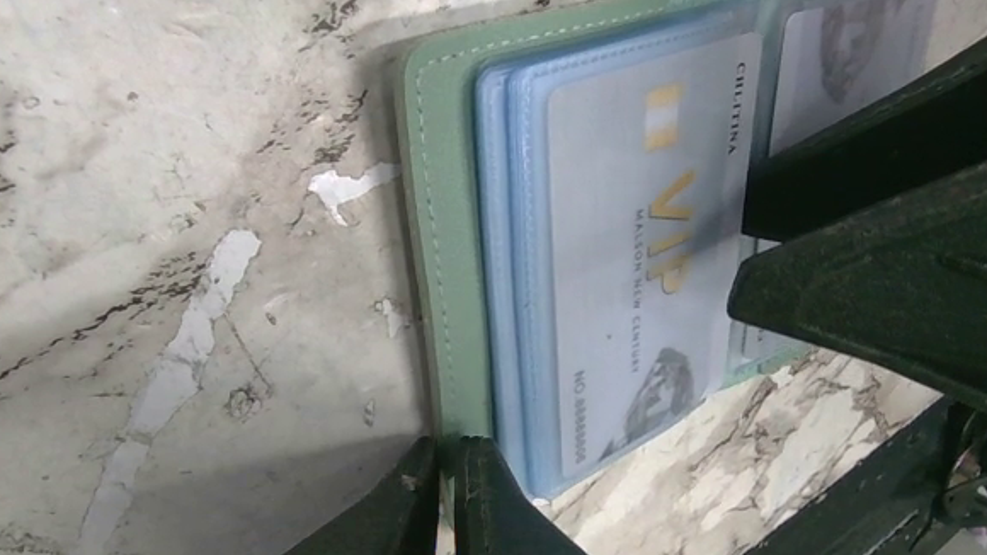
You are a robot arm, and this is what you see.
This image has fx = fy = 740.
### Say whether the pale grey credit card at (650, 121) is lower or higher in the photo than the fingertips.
Higher.

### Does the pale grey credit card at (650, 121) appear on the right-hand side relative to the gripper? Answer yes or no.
Yes.

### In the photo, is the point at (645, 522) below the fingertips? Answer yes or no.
Yes.

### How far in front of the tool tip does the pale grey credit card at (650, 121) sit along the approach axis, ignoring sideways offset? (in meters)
0.040 m.

